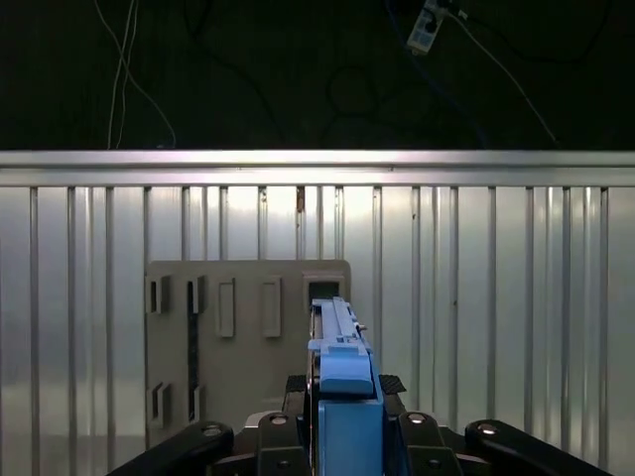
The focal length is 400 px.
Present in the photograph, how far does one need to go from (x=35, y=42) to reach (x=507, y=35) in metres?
1.48

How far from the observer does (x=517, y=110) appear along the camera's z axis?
4.000ft

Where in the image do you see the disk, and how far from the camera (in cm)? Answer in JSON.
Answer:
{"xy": [342, 347], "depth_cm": 14.5}

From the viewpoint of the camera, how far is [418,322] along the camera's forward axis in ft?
1.34

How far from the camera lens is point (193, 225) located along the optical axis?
407mm

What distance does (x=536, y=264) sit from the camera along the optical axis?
40.6cm

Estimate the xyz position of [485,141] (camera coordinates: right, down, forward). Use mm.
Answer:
(532, -315, 1222)

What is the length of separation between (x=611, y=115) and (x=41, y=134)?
1795 mm

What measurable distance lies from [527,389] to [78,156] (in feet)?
1.72

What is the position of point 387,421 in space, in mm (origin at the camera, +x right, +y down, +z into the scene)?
(23, 57, 124)

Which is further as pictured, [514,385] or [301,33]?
[301,33]

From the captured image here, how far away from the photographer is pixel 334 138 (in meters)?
1.22

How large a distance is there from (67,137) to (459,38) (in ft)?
4.14

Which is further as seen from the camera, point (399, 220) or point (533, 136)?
point (533, 136)

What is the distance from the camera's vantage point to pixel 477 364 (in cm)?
40.6

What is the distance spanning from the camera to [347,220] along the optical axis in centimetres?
40.7

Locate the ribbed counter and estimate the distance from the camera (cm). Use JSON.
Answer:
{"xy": [495, 318], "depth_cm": 40.6}

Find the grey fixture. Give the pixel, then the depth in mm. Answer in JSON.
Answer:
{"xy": [238, 336], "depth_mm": 397}

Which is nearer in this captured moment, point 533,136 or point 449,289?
point 449,289

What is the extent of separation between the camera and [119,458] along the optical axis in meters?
0.41
